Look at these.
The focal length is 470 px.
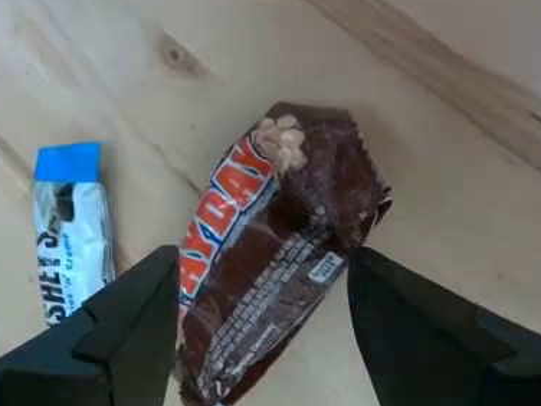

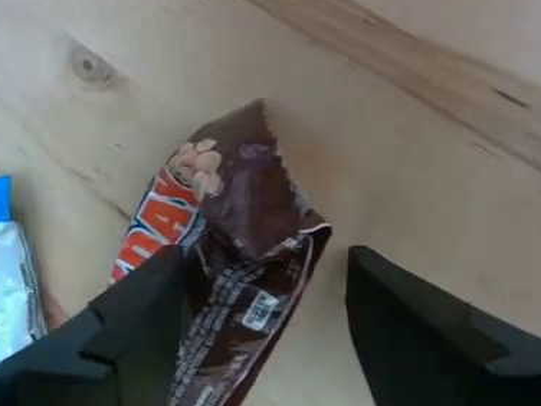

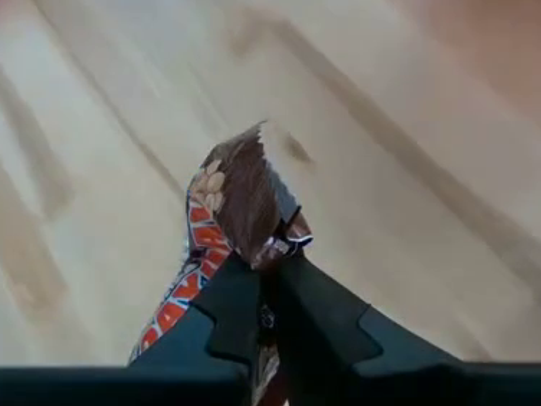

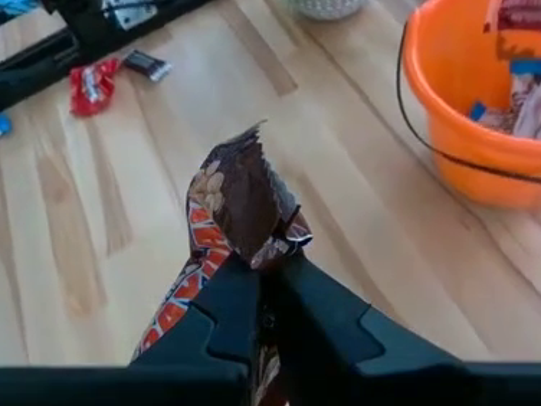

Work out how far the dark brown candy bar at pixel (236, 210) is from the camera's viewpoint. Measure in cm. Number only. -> 10.0
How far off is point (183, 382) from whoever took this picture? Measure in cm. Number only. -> 3.5
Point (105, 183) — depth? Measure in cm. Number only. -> 49.4
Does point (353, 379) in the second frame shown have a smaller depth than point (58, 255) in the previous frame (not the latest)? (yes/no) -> yes
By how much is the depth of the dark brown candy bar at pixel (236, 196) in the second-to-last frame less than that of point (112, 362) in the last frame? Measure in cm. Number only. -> 29.5
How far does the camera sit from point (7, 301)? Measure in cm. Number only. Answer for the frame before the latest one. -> 31.8
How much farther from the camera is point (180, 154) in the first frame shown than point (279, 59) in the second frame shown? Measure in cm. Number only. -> 3.6
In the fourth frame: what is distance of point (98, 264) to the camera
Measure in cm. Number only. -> 44.8
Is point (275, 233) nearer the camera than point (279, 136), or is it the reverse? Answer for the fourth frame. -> point (275, 233)
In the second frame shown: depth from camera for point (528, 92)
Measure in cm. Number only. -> 10.0
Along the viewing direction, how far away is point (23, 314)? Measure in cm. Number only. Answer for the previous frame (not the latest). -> 31.2
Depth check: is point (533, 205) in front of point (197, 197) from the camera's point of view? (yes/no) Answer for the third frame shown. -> no
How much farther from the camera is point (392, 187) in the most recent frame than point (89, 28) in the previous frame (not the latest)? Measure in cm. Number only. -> 9.6
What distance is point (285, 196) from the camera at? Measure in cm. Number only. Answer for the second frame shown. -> 9.4
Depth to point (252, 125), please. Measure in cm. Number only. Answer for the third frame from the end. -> 10.1
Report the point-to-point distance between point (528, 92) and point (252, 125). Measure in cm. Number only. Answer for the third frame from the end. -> 5.7
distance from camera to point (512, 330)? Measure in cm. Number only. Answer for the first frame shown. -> 7.2
